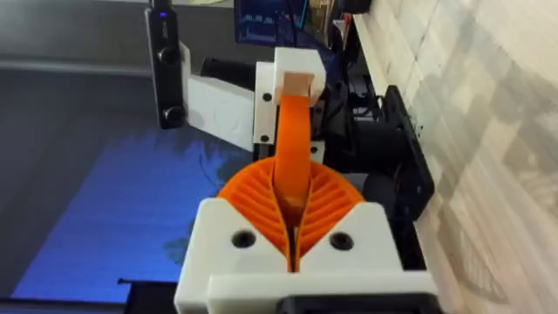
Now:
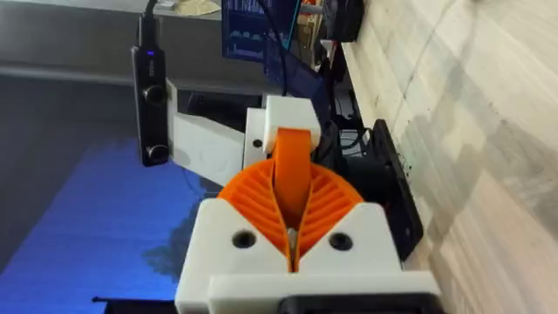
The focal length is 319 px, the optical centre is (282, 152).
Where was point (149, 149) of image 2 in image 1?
[165, 111]
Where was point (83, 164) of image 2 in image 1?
[104, 153]
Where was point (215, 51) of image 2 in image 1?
[229, 39]
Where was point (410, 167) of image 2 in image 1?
[421, 127]
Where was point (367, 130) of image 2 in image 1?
[379, 98]
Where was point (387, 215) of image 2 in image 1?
[399, 177]
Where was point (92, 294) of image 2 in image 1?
[117, 276]
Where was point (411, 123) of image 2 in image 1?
[423, 83]
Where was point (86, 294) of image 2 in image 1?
[112, 276]
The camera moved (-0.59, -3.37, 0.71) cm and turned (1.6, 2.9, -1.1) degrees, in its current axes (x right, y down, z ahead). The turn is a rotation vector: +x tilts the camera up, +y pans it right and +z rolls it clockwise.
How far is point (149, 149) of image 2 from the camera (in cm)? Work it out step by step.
In image 1: (165, 111)
Lens distortion: small
Corrected for the turn = (165, 111) rotated by (-1.6, -2.9, 1.1) degrees = (147, 117)
Shift in y = 117 - 149 = -32 px
Pixels from centre = 117 - 152 = -35 px
Depth = (focal length * move down - pixels from centre * move ahead) / shift = (319 * (-3.37) - (-35) * 0.71) / (-32) = (-1075.03 - (-24.85)) / (-32) = -1050.18 / (-32) = 32.8 cm
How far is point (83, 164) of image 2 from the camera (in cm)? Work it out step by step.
In image 1: (104, 153)
Lens distortion: small
Corrected for the turn = (104, 153) rotated by (-1.6, -2.9, 1.1) degrees = (82, 158)
Shift in y = 158 - 164 = -6 px, too small to triangulate
Estimated depth ≈ 213.6 cm
